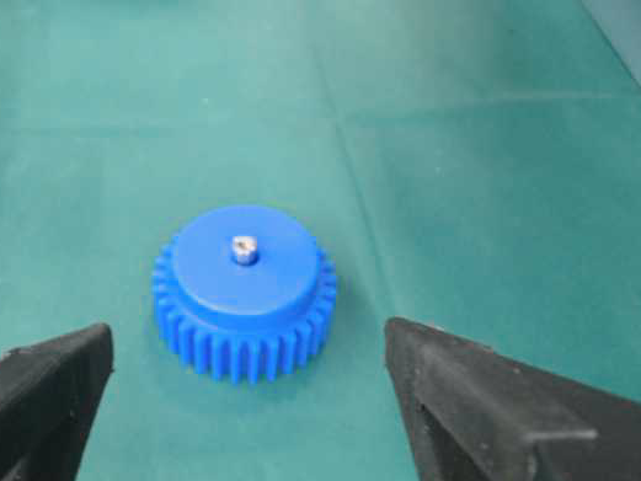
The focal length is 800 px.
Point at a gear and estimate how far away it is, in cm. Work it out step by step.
Position in the image: (245, 282)
Endpoints: (153, 294), (335, 294)
Span in pixels = 335 - 153 = 182 px
Actual span ~ 8.9 cm
Distance = focal length * actual span / span in pixels = 800 * 8.9 / 182 = 39.1 cm
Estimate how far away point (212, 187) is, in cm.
47.4
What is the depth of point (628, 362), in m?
0.402
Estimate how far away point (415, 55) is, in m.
0.568
